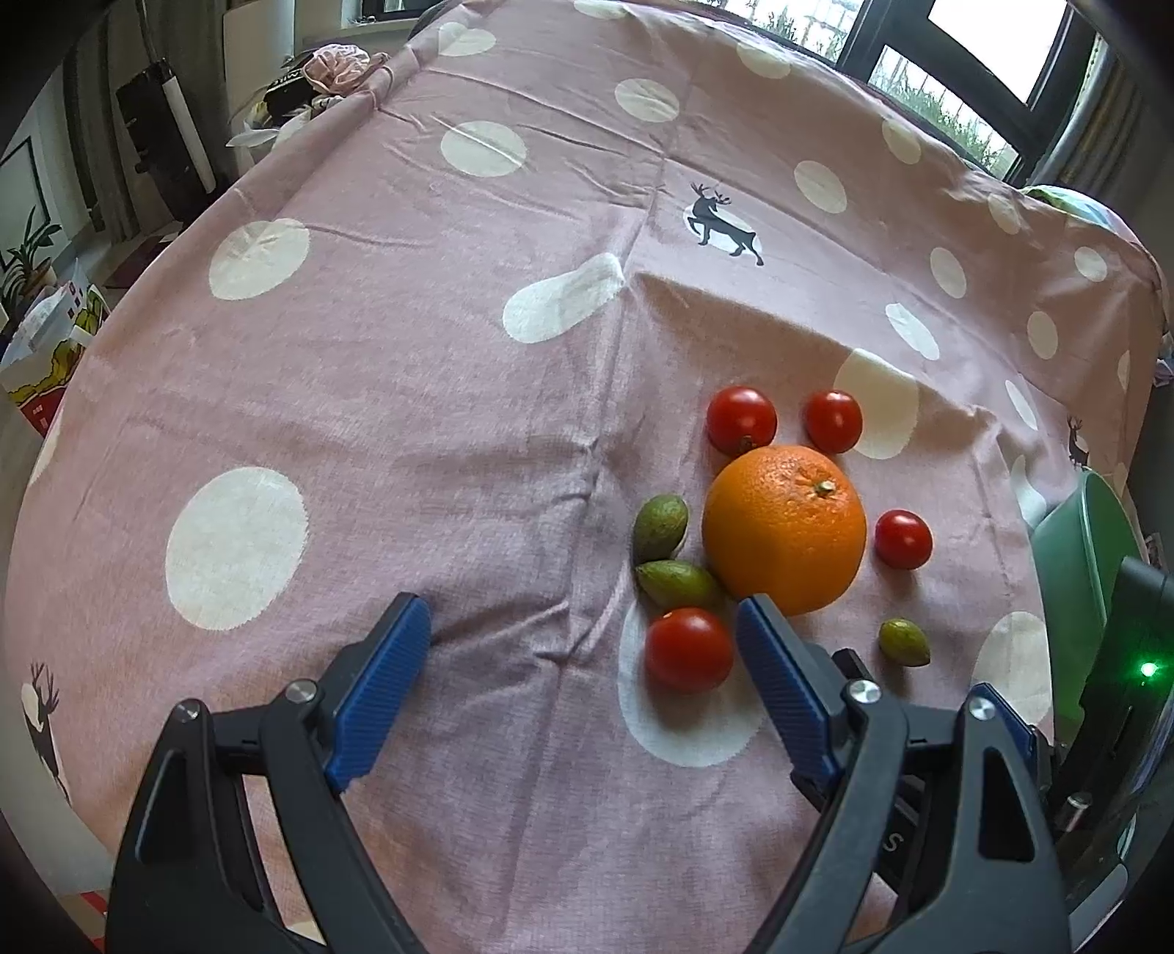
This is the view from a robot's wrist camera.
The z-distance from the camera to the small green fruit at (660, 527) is 15.3 centimeters.
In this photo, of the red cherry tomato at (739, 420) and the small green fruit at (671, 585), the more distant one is the red cherry tomato.
